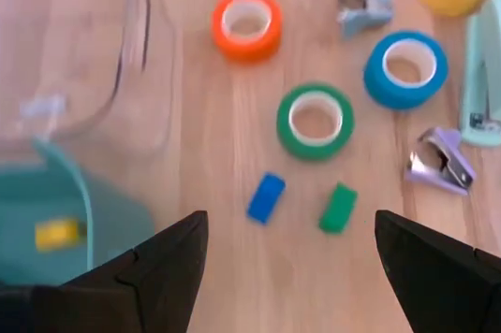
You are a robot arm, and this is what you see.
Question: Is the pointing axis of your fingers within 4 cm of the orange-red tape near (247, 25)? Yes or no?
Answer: no

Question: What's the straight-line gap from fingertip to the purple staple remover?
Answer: The fingertips are 18.6 cm from the purple staple remover.

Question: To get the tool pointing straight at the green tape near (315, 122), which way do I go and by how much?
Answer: Go 3.5 cm right and 0.3 cm up.

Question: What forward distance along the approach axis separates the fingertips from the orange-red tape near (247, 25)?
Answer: Something like 19.4 cm.

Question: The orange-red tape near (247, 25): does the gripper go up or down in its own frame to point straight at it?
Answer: In the tool frame, pointing straight at the orange-red tape near (247, 25) requires the gripper to move up.

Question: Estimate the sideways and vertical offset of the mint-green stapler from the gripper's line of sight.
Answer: Slide 16.4 cm right and 4.9 cm up.

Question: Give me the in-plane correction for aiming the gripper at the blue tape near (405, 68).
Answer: 11.3 cm right and 4.7 cm up.

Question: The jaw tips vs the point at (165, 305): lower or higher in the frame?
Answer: In the frame, the jaw tips appear higher than the point at (165, 305).

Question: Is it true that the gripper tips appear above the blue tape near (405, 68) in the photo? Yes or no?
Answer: No.

